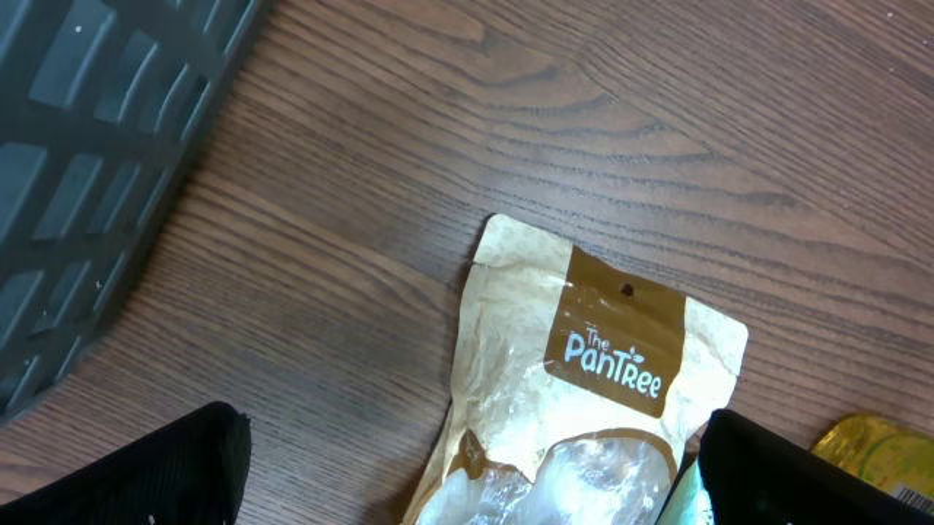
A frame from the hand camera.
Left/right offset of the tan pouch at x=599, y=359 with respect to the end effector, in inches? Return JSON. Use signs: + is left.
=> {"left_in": -2.4}
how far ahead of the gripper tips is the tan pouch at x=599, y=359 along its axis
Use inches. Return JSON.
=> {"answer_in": 4.1}
